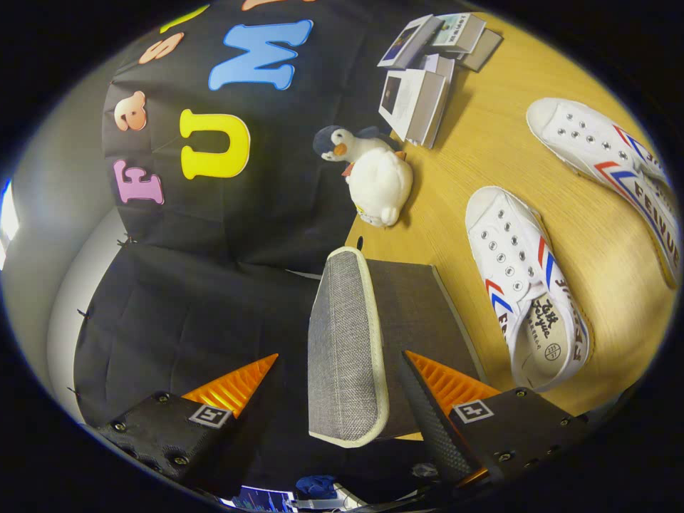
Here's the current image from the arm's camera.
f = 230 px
<question>am i right that pixel (303, 94) is further from camera than pixel (273, 278)
A. Yes
B. No</question>
<answer>B. No</answer>
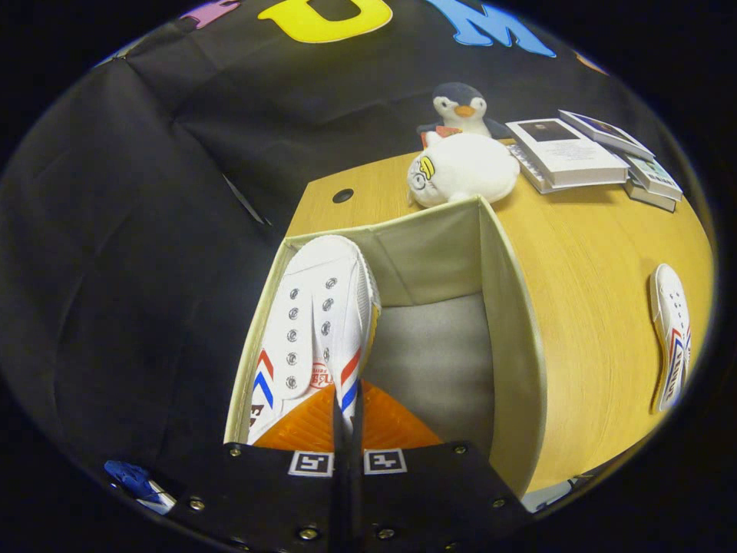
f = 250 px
<question>am i right that pixel (432, 147) is further from camera than pixel (353, 219)
A. Yes
B. No</question>
<answer>B. No</answer>
